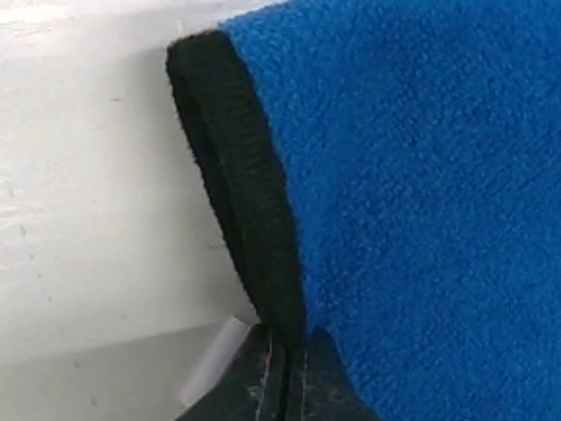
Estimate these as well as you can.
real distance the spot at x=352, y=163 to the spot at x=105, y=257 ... 0.048 m.
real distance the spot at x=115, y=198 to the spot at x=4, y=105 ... 0.024 m.
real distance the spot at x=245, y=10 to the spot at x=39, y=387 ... 0.079 m.
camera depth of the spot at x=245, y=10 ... 0.140 m.
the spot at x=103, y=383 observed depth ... 0.145 m.
